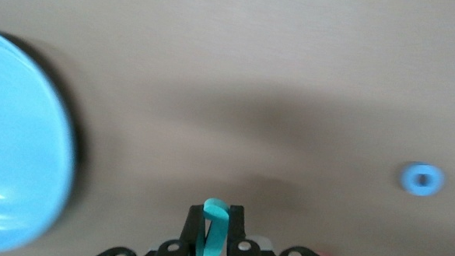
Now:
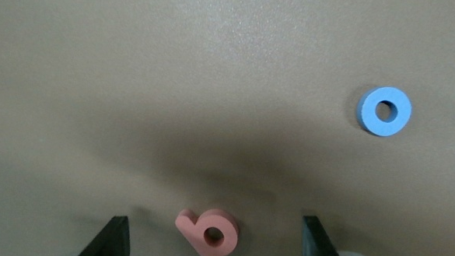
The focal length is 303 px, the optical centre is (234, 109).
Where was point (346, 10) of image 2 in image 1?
[383, 116]
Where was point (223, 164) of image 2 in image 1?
[315, 221]
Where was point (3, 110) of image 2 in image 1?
[169, 206]
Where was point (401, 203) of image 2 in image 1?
[441, 232]
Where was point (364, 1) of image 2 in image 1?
[395, 109]
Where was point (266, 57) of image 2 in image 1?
[333, 153]
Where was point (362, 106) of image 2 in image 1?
[404, 177]
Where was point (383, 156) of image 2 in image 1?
[423, 204]
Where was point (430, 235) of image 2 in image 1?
out of view
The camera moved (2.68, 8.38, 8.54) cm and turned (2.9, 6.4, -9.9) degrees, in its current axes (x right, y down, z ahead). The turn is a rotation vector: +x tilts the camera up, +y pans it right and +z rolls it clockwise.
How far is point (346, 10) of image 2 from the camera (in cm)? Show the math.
Same point in image 1: (383, 116)
Lens distortion: small
Without the rotation = (383, 116) rotated by (-2.9, -6.4, 9.9) degrees = (339, 152)
Shift in y = 152 - 10 = 142 px
Pixels from centre = 152 - 109 = 43 px
Depth = (focal length × move down - pixels from centre × move ahead) / shift = (303 × 8.38 - 43 × 8.54) / 142 = (2539.14 - 367.22) / 142 = 2171.92 / 142 = 15.3 cm
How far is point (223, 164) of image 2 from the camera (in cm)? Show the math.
Same point in image 1: (315, 221)
Lens distortion: small
Without the rotation = (315, 221) rotated by (-2.9, -6.4, 9.9) degrees = (260, 246)
Shift in y = 246 - 164 = 82 px
Pixels from centre = 246 - 109 = 137 px
Depth = (focal length × move down - pixels from centre × move ahead) / shift = (303 × 8.38 - 137 × 8.54) / 82 = (2539.14 - 1169.98) / 82 = 1369.16 / 82 = 16.7 cm
